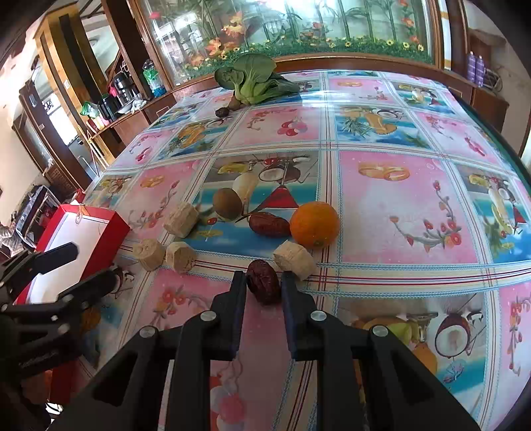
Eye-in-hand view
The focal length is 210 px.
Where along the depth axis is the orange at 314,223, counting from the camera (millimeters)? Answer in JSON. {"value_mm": 115}
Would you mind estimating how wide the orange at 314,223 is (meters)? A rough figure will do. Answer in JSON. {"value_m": 0.03}
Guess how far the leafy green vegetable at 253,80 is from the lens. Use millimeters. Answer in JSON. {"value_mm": 292}
